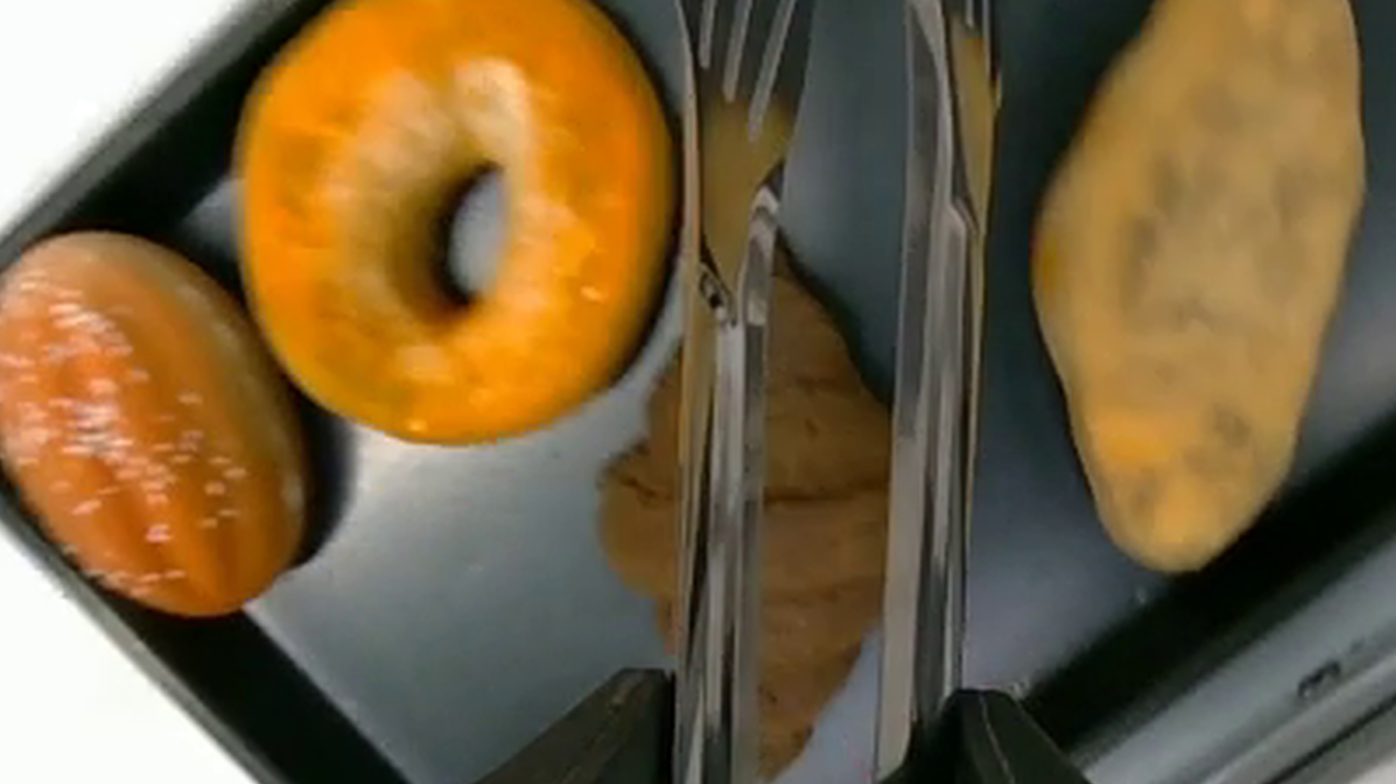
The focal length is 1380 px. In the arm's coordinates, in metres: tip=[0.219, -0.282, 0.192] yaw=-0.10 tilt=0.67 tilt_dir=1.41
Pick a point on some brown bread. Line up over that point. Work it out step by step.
Brown bread: pixel (820, 516)
Spot straight below the gripper: (807, 498)
Error right in the image ≈ 0.003 m
Error up in the image ≈ -0.004 m
Image right, in the arm's axes = (cos(yaw), sin(yaw)) = (cos(-0.10), sin(-0.10)) = (0.995, -0.100)
Image up, in the arm's axes = (-sin(yaw), cos(yaw)) = (0.100, 0.995)
Move = error right × image right + error up × image up = 0.003 × (0.995, -0.100) + (-0.004) × (0.100, 0.995) = (0.003, -0.004) m
Target = tip + move = (0.219, -0.282) + (0.003, -0.004) = (0.222, -0.286) m
Distance to move = √(0.003² + (-0.004)²) = 0.005 m
Lined up before the move (within 0.02 m)? 0.005 < 0.02, so yes
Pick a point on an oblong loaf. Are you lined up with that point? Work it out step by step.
Oblong loaf: pixel (1205, 229)
Spot straight below the gripper: (807, 498)
Error right in the image ≈ 0.080 m
Error up in the image ≈ 0.053 m
Image right, in the arm's axes = (cos(yaw), sin(yaw)) = (cos(-0.10), sin(-0.10)) = (0.995, -0.100)
Image up, in the arm's axes = (-sin(yaw), cos(yaw)) = (0.100, 0.995)
Move = error right × image right + error up × image up = 0.080 × (0.995, -0.100) + 0.053 × (0.100, 0.995) = (0.085, 0.045) m
Target = tip + move = (0.219, -0.282) + (0.085, 0.045) = (0.304, -0.237) m
Distance to move = √(0.085² + 0.045²) = 0.096 m
Lined up (within 0.02 m)? 0.096 ≥ 0.02, so no
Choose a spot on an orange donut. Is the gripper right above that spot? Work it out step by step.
Orange donut: pixel (460, 194)
Spot straight below the gripper: (807, 498)
Error right in the image ≈ -0.075 m
Error up in the image ≈ 0.061 m
Image right, in the arm's axes = (cos(yaw), sin(yaw)) = (cos(-0.10), sin(-0.10)) = (0.995, -0.100)
Image up, in the arm's axes = (-sin(yaw), cos(yaw)) = (0.100, 0.995)
Move = error right × image right + error up × image up = -0.075 × (0.995, -0.100) + 0.061 × (0.100, 0.995) = (-0.069, 0.068) m
Target = tip + move = (0.219, -0.282) + (-0.069, 0.068) = (0.150, -0.214) m
Distance to move = √((-0.069)² + 0.068²) = 0.097 m
Lined up (within 0.02 m)? 0.097 ≥ 0.02, so no
